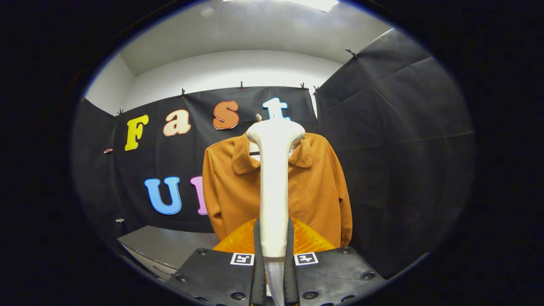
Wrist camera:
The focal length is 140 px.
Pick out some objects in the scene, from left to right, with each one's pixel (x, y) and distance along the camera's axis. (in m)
1. yellow letter: [177, 121]; 0.840 m
2. pink letter: [196, 181]; 0.827 m
3. orange letter: [226, 117]; 0.964 m
4. blue letter: [274, 106]; 1.096 m
5. brown shirt: [318, 197]; 0.393 m

